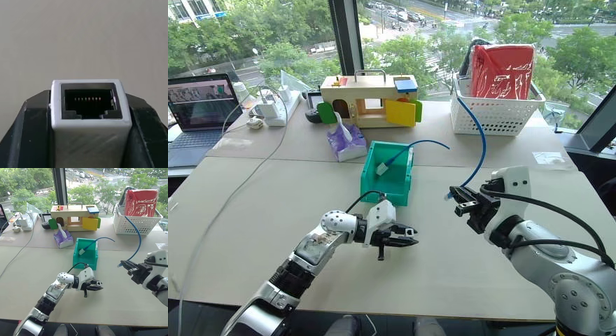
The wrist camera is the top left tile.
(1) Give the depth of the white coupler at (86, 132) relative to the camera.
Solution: roughly 7.4 cm
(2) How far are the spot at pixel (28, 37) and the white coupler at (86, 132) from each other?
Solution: roughly 8.3 cm
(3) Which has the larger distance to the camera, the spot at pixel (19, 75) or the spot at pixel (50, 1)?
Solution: the spot at pixel (50, 1)
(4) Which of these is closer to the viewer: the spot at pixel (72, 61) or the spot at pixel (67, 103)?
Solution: the spot at pixel (67, 103)
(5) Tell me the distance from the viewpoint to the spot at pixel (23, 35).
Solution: roughly 14.4 cm
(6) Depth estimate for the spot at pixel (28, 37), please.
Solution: roughly 14.4 cm
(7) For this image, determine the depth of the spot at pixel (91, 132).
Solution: roughly 7.4 cm
